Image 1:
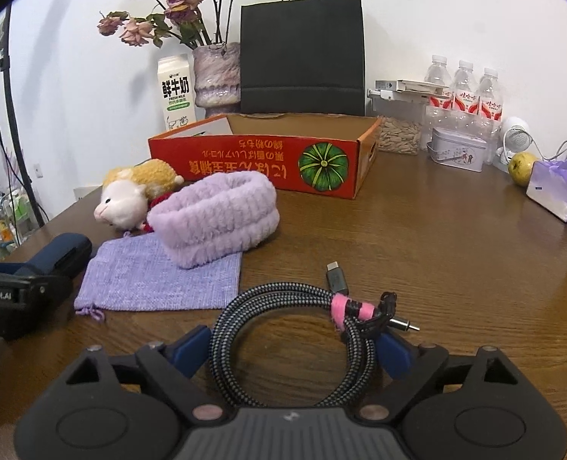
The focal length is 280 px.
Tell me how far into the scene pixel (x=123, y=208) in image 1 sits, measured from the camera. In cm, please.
26.4

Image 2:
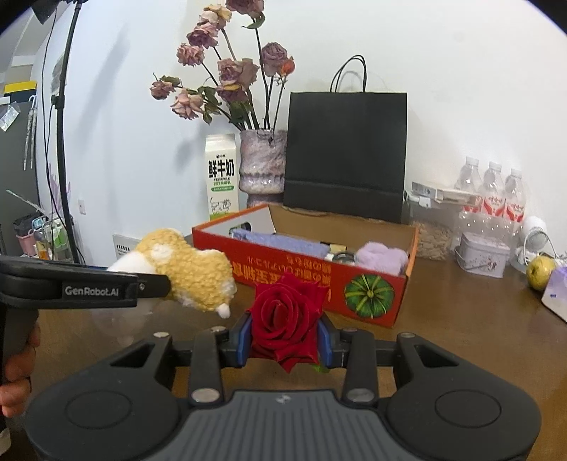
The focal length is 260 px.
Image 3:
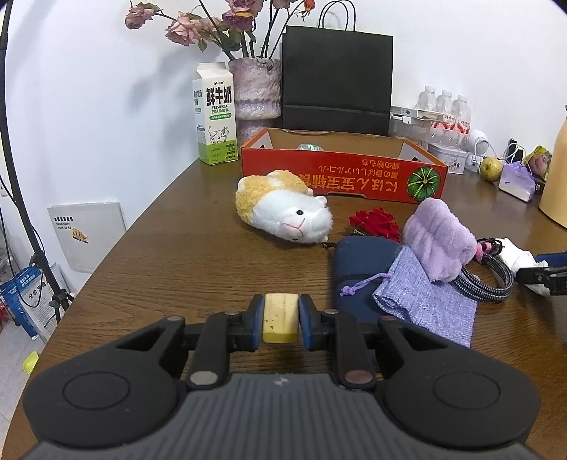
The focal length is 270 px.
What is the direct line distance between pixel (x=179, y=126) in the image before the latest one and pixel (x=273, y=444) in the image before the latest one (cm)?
91.3

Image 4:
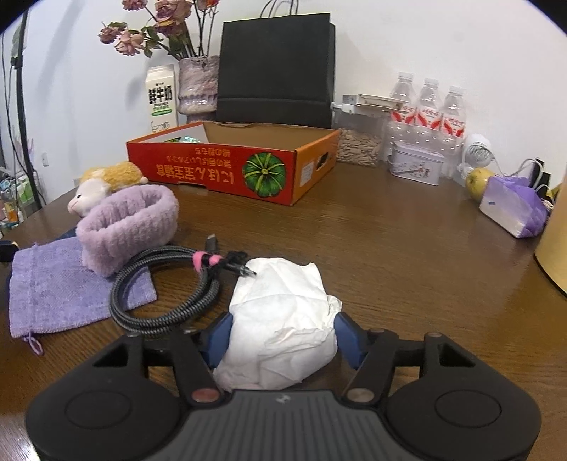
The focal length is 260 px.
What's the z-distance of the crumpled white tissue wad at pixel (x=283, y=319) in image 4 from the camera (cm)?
13.4

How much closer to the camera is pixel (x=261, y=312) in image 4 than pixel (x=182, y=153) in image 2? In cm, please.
64.2

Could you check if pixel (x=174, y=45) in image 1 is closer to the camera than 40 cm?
no

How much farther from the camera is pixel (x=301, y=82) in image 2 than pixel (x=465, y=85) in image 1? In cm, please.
9.7

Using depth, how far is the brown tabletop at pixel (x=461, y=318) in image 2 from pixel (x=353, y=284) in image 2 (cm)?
17.0

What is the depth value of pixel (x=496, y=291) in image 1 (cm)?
17.6

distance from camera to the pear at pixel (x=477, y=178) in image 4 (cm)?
37.9

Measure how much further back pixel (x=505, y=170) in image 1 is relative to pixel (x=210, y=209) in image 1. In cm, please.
26.7

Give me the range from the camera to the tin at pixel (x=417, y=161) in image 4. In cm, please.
43.8

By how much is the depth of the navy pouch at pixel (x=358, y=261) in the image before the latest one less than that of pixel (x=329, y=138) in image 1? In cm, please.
30.3

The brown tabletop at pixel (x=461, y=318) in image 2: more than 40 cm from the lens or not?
no

